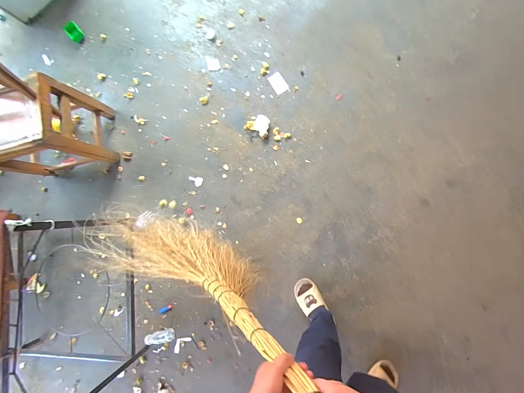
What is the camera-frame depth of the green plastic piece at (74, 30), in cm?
125.7
